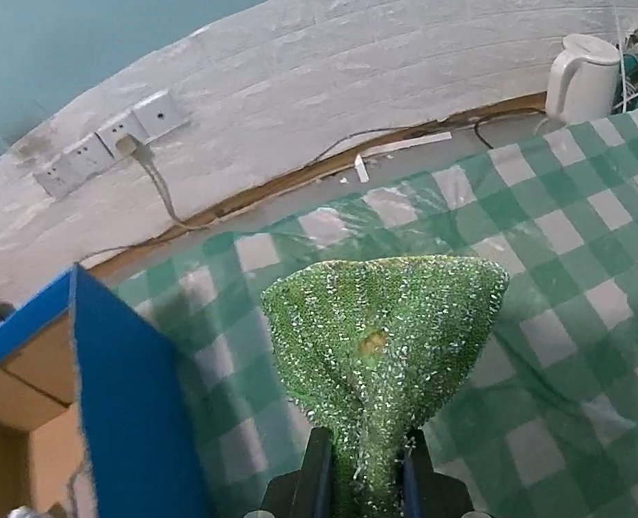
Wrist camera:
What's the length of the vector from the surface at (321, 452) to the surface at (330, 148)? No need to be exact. about 86 centimeters
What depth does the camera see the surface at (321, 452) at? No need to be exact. about 10 centimeters
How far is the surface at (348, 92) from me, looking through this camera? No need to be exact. about 81 centimeters
